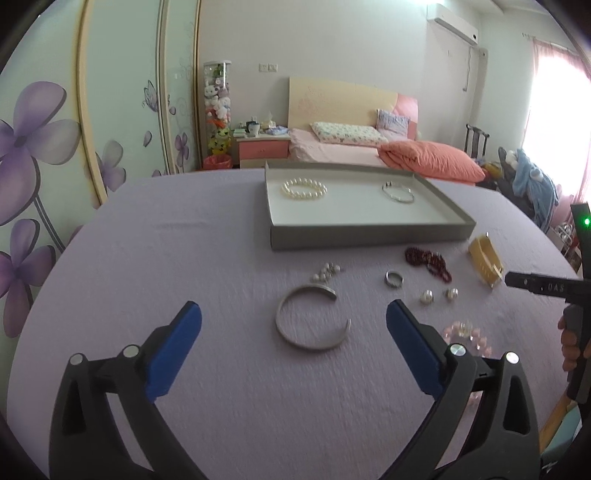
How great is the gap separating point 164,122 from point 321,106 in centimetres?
148.7

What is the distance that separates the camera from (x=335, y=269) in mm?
236

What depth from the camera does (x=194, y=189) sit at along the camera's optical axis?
37.1 cm

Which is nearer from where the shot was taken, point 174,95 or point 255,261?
point 255,261

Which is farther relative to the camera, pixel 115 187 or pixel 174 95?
pixel 174 95

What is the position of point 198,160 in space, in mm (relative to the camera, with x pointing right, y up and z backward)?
(-953, 792, -2006)

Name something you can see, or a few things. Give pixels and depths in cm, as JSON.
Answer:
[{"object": "silver cuff", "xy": [312, 319], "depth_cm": 19.0}, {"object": "tray", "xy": [369, 236], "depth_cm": 26.1}]

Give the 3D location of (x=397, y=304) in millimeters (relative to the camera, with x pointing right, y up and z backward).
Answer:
(50, -31, -99)

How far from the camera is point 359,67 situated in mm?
1763

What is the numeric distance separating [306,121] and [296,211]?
2.036m

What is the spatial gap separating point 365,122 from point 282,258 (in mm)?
2365

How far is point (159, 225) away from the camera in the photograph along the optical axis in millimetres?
285

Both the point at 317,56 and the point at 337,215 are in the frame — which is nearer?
the point at 337,215

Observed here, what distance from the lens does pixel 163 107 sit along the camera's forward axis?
105.1 centimetres

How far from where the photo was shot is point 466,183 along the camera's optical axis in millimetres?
1249

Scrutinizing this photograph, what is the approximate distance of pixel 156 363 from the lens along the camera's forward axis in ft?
0.197

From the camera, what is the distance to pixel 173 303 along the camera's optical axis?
18.9cm

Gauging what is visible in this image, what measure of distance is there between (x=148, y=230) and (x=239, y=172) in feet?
0.743
